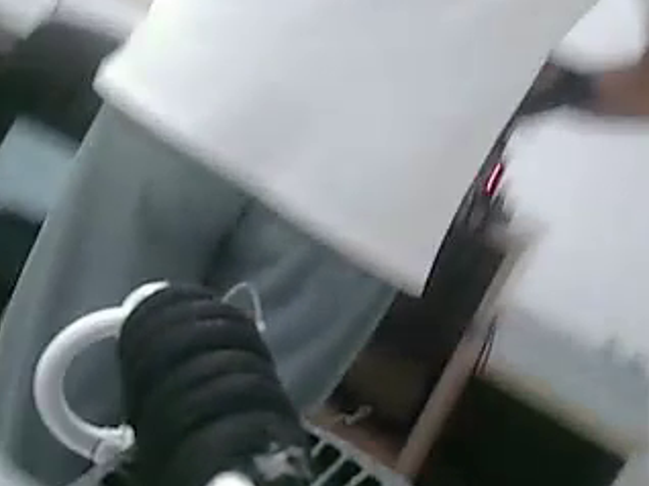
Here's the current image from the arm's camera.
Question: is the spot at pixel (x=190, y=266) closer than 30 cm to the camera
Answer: Nope.

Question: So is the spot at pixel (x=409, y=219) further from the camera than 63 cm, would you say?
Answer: Yep.

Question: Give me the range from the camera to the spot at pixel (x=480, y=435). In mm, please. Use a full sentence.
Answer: The spot at pixel (x=480, y=435) has a depth from the camera of 1402 mm.

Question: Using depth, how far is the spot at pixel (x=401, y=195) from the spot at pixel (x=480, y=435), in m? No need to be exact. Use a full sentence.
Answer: The segment joining the spot at pixel (x=401, y=195) and the spot at pixel (x=480, y=435) has a length of 0.70 m.

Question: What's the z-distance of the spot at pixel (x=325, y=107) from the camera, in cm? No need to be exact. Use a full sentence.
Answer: The estimated depth of the spot at pixel (x=325, y=107) from the camera is 78 cm.

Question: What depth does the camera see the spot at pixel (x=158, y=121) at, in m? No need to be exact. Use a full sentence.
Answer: The distance between the lens and the spot at pixel (x=158, y=121) is 0.79 m.

